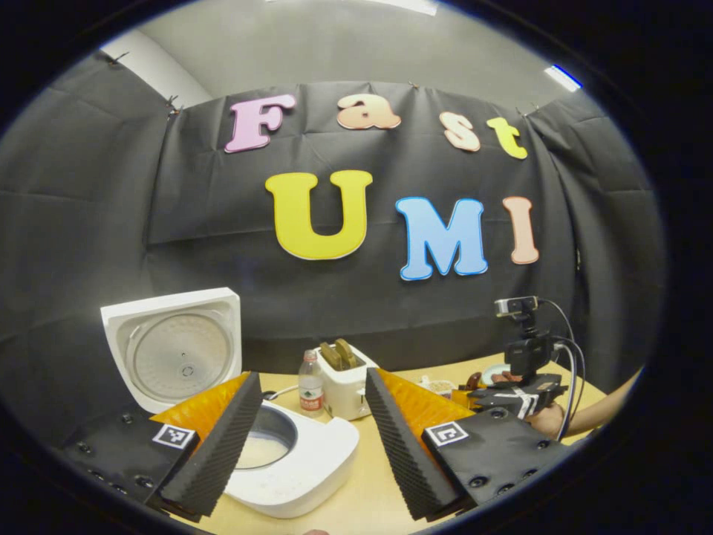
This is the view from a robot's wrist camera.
Would you say pixel <227, 189> or pixel <504, 200> is farther from the camera? Pixel <504, 200>
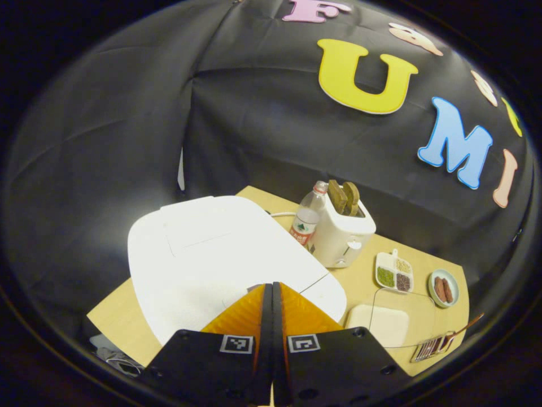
Would you say pixel <383, 168> or pixel <398, 138> is farther from the camera? Pixel <383, 168>
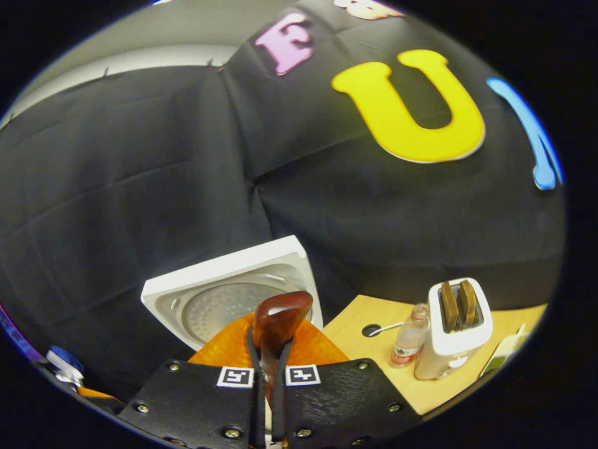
Would you say pixel <279, 335> or the small bottle @ <409, 337> is farther from the camera? The small bottle @ <409, 337>
